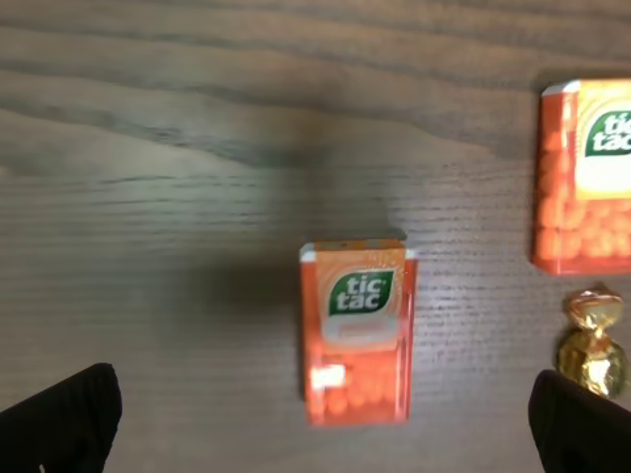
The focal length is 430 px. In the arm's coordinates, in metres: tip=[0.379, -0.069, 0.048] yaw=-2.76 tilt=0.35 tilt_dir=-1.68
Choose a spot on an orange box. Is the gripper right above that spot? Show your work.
Orange box: pixel (355, 333)
Spot straight below the gripper: (302, 326)
Offset right in the image ≈ 0.017 m
Offset up in the image ≈ -0.003 m
Image right, in the arm's axes = (cos(yaw), sin(yaw)) = (cos(-2.76), sin(-2.76)) = (-0.928, -0.372)
Image up, in the arm's axes = (-sin(yaw), cos(yaw)) = (0.372, -0.928)
Move = offset right · image right + offset up · image up = 0.017 · (-0.928, -0.372) + (-0.003) · (0.372, -0.928) = (-0.017, -0.004) m
Target = tip + move = (0.379, -0.069) + (-0.017, -0.004) = (0.362, -0.073) m
Length of the move = √((-0.017)² + (-0.004)²) = 0.017 m
Lined up (within 0.02 m)? 0.017 < 0.02, so yes
